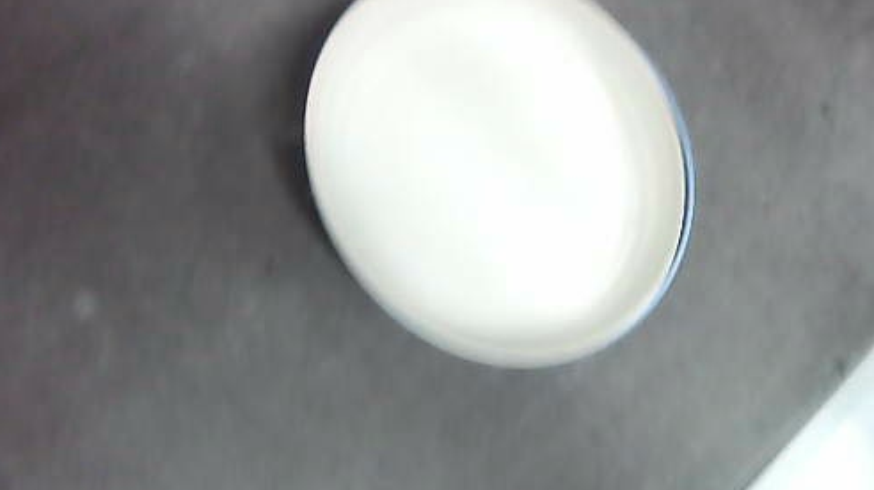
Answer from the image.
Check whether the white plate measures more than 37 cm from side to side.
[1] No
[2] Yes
1
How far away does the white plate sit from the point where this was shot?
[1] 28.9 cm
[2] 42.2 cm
2
